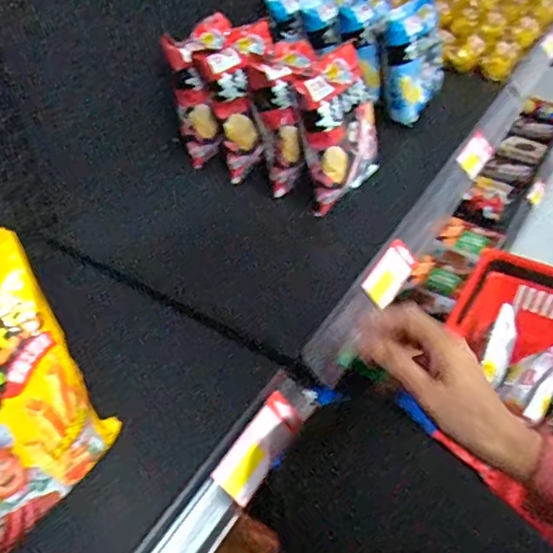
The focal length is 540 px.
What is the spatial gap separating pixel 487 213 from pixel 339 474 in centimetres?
74.8

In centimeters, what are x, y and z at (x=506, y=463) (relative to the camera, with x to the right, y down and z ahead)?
(16.8, 13.6, 39.6)

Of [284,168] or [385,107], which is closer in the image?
[284,168]

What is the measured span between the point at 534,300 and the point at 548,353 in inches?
3.26

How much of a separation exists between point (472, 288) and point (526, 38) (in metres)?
0.510

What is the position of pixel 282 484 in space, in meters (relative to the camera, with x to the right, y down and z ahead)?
(0.006, 0.212, 0.552)

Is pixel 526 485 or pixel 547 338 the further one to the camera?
pixel 547 338

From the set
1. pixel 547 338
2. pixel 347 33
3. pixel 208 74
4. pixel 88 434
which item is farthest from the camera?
pixel 547 338

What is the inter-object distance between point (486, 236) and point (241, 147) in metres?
0.553

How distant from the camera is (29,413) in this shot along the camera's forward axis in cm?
34.8

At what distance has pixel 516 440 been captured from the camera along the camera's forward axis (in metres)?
0.395

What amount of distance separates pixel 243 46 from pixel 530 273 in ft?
1.713

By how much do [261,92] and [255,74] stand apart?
0.80 inches

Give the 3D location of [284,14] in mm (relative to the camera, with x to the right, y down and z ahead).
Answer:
(12, -379, 784)

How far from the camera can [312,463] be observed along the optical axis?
54.5 cm

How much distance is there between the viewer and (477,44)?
3.004 feet

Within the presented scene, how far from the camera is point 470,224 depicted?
1.050 meters

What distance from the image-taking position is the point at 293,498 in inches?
21.58

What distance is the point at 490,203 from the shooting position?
1.111 meters

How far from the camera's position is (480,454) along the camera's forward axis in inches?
16.01

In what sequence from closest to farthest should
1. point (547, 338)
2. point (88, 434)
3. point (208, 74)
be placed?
point (88, 434)
point (208, 74)
point (547, 338)

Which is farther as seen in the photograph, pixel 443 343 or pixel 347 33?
pixel 347 33

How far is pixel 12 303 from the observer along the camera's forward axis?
35.1 cm
